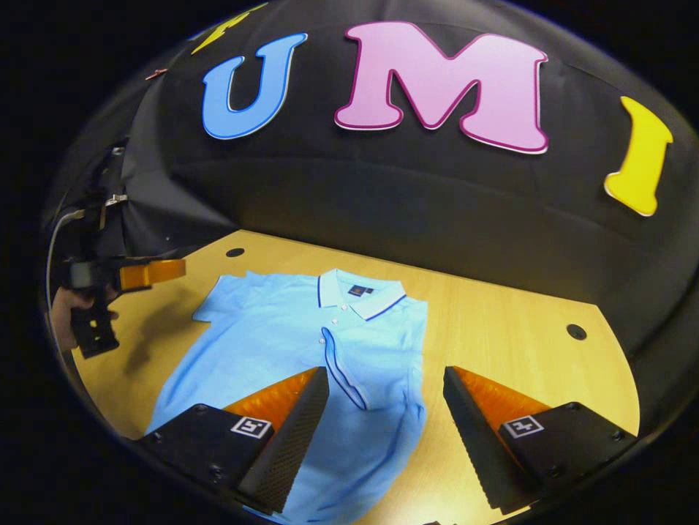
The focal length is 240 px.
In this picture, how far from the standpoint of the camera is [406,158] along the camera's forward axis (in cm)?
34.5

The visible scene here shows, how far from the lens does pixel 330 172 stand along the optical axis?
419mm

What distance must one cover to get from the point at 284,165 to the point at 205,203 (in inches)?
14.49

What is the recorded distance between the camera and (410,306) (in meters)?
0.387

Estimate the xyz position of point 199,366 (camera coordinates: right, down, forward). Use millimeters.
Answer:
(-230, 167, 262)

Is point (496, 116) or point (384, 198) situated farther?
point (384, 198)

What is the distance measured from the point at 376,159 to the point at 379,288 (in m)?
0.267

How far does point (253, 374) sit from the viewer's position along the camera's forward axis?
26.5cm

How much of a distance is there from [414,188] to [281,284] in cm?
32.8

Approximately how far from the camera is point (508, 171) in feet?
0.932

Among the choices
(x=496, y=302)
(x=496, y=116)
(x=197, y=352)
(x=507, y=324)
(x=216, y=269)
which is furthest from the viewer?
(x=216, y=269)

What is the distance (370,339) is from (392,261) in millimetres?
261

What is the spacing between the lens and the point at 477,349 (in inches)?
11.57

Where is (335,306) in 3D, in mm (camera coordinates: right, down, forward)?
(-25, 86, 400)

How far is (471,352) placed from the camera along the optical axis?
0.951 ft

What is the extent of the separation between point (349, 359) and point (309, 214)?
14.71 inches

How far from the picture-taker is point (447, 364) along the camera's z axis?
277 millimetres

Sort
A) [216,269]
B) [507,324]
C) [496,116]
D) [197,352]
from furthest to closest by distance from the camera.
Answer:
[216,269] → [507,324] → [197,352] → [496,116]

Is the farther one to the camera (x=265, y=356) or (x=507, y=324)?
(x=507, y=324)

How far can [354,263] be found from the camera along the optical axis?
536 mm

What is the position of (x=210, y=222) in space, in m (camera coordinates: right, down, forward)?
(-0.478, -0.151, 0.685)

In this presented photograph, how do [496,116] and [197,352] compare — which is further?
[197,352]

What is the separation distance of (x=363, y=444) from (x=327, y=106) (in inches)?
21.42
